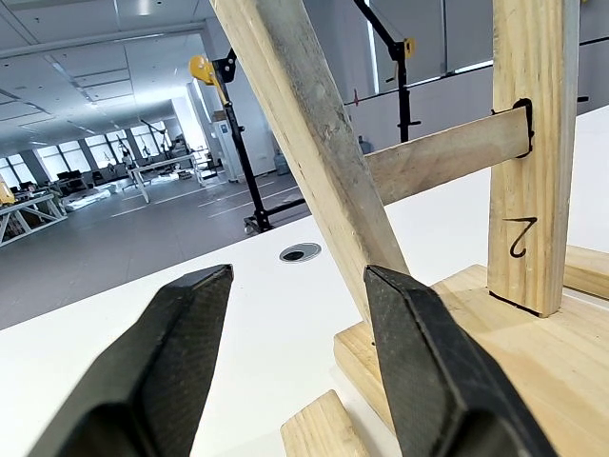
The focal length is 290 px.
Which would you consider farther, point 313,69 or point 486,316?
point 486,316

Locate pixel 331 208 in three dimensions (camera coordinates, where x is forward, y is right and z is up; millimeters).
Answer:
(118, 11, 17)

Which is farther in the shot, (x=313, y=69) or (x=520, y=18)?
(x=520, y=18)

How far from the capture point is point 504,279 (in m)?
0.184

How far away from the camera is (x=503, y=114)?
0.148 meters

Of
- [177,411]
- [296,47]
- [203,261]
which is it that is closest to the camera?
[177,411]

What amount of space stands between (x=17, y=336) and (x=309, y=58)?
1.552 ft

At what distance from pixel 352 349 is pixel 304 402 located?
46 mm

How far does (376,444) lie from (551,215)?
154mm

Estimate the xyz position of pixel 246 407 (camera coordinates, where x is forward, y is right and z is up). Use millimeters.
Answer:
(193, -38, -104)

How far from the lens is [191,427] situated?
0.069m

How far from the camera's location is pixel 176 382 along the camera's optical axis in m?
0.062

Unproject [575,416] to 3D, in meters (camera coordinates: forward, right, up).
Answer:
(0.119, 0.114, -0.070)

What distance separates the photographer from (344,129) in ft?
0.351

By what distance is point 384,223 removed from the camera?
11.9cm

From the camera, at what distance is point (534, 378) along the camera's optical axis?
0.140 m

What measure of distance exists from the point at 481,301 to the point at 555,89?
0.126m

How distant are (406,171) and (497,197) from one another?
0.083m

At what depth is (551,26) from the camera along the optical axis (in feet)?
0.446

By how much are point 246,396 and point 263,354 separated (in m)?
0.038

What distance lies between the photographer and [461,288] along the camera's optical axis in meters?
0.211

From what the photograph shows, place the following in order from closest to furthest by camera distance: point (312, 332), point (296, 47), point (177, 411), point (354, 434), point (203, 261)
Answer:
point (177, 411) < point (296, 47) < point (354, 434) < point (312, 332) < point (203, 261)

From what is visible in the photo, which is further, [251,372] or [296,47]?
[251,372]
